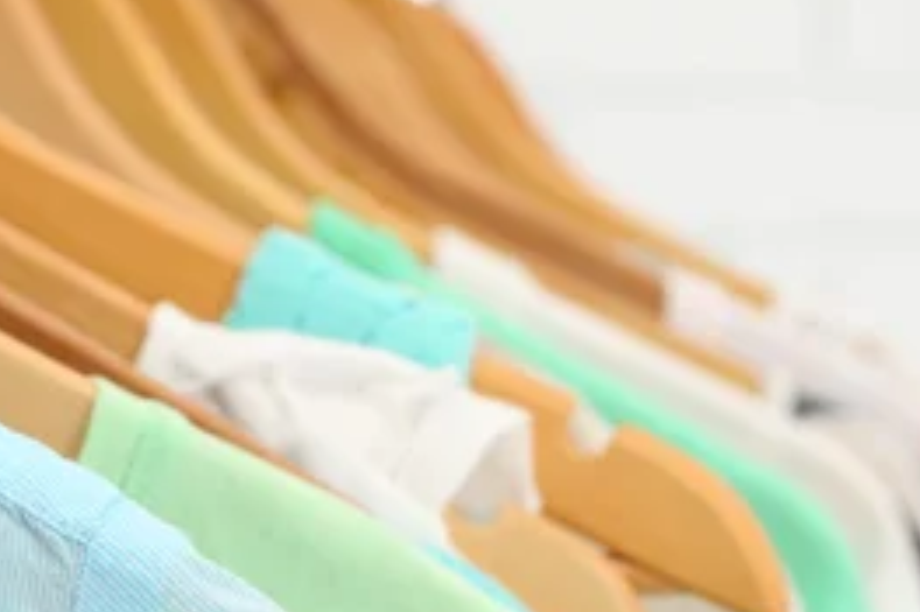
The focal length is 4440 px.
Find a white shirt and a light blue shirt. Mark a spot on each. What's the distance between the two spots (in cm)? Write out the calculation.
White shirt: at (355, 421), depth ≈ 97.6 cm
Light blue shirt: at (446, 340), depth ≈ 103.7 cm
Difference in the image plane ≈ 2.7 cm
Depth difference = 103.7 - 97.6 = 6.1 cm
Total distance = sqrt(difference in the image plane^2 + depth difference^2) = sqrt(2.7^2 + 6.1^2) = 6.7 cm
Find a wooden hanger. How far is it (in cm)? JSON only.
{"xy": [365, 152], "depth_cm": 134.6}
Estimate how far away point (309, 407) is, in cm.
96.7
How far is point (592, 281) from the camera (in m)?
1.326
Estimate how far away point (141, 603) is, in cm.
80.3
